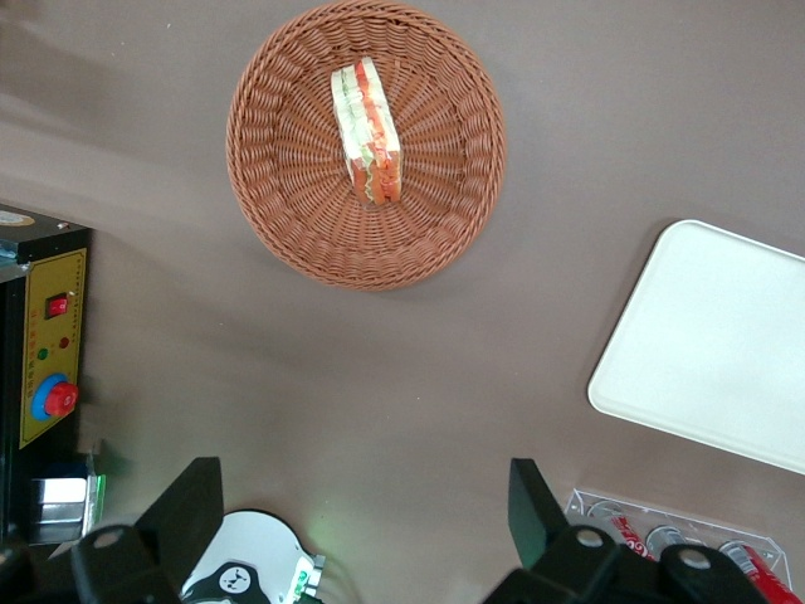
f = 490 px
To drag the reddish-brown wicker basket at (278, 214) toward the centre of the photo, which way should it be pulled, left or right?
Right
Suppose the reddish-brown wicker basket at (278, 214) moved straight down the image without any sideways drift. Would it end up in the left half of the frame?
Yes
